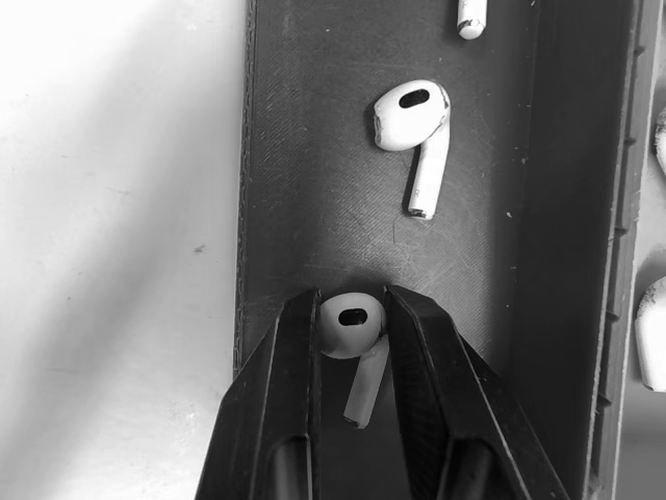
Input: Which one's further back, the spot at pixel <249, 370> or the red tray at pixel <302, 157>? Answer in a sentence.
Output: Between the red tray at pixel <302, 157> and the spot at pixel <249, 370>, the one that lies farther from the camera is the red tray at pixel <302, 157>.
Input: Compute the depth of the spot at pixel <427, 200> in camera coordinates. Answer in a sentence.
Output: In this image, the depth of the spot at pixel <427, 200> is roughly 3.9 inches.
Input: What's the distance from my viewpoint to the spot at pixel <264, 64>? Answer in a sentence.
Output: Relative to the camera, the spot at pixel <264, 64> sits at a depth of 4.0 inches.
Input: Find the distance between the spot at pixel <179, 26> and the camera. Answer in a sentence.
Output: The spot at pixel <179, 26> is at a depth of 4.0 inches.
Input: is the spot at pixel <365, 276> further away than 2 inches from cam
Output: yes
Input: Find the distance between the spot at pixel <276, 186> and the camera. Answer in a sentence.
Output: Measured from the camera, the spot at pixel <276, 186> is 4.1 inches away.
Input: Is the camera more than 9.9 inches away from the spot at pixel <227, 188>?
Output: no
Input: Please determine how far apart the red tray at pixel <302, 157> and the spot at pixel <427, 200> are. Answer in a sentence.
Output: The straight-line distance between the red tray at pixel <302, 157> and the spot at pixel <427, 200> is 1.3 inches.
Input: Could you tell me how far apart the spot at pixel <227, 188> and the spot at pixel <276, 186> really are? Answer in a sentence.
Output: The distance from the spot at pixel <227, 188> to the spot at pixel <276, 186> is 0.5 inches.
